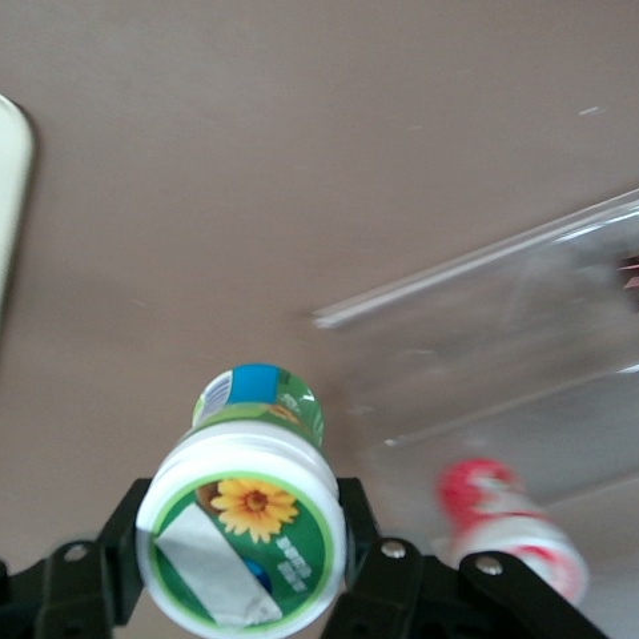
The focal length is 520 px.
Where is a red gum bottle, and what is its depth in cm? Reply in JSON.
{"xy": [510, 529], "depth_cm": 26.4}
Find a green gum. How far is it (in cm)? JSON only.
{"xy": [244, 530], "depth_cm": 12.5}
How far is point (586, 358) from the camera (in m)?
0.41
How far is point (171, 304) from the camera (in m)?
0.41
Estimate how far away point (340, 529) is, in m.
0.12
